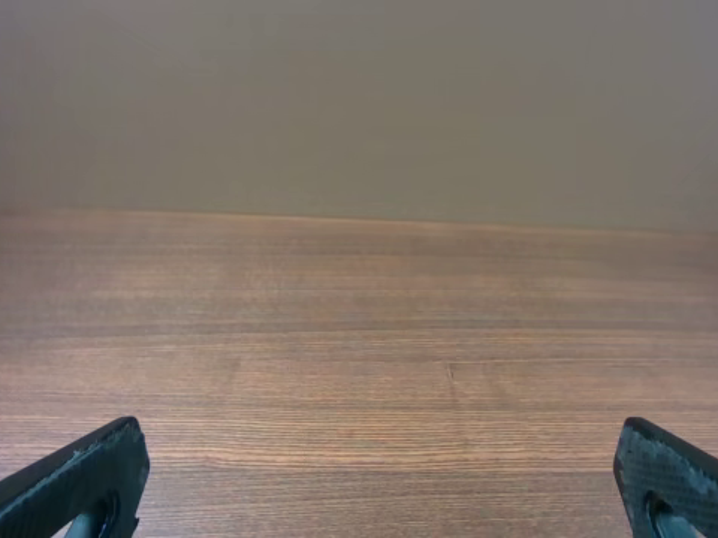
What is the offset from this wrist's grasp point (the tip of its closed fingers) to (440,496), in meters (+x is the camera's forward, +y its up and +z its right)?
(0.184, -0.099, 0.043)

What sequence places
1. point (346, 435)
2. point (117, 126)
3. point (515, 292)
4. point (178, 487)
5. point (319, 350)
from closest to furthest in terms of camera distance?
point (178, 487), point (346, 435), point (319, 350), point (515, 292), point (117, 126)

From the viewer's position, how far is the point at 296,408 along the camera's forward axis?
1.110 feet

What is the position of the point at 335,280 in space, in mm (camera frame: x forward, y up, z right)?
(491, -11, -23)

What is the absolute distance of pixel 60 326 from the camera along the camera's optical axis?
1.345 ft

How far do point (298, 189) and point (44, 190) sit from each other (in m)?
0.30

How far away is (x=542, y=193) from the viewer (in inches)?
24.05

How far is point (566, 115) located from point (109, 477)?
59.7cm

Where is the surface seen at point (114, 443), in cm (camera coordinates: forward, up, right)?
(8.7, -3.0, -4.3)

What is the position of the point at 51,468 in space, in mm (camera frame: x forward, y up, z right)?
(73, -29, -45)

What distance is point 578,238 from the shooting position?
23.68 inches

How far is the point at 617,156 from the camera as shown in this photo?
0.59 meters

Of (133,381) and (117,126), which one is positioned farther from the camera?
(117,126)

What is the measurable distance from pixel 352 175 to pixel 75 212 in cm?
33.9

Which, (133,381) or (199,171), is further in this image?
(199,171)

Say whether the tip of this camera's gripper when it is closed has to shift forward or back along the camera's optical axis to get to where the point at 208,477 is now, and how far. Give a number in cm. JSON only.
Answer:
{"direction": "forward", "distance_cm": 19.3}

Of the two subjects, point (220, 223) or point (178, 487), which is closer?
point (178, 487)

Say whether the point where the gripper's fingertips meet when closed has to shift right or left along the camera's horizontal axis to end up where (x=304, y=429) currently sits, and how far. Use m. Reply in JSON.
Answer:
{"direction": "left", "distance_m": 0.040}

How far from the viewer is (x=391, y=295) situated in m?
0.47

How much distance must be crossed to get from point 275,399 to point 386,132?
35.0 cm

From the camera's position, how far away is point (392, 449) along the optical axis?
30.9 centimetres

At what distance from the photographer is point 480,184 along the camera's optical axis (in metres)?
0.60

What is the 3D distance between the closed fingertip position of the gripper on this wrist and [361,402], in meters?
0.26

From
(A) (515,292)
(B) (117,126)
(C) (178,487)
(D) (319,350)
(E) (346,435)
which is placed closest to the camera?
(C) (178,487)

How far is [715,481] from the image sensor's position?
0.214ft

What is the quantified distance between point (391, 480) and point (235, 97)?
438mm

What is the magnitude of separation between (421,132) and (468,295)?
0.21 metres
